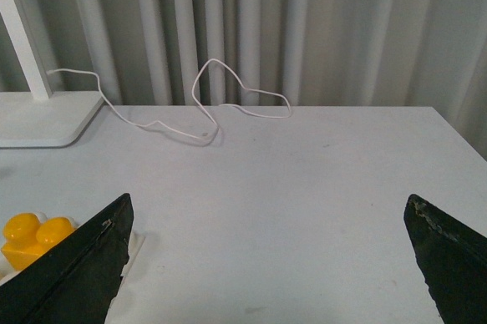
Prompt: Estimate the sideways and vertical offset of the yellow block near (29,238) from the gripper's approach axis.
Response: left 18.5 cm, down 15.4 cm

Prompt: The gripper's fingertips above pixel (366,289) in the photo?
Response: yes

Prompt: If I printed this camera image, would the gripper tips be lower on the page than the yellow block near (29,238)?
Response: no

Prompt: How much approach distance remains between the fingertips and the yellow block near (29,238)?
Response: 12.1 cm

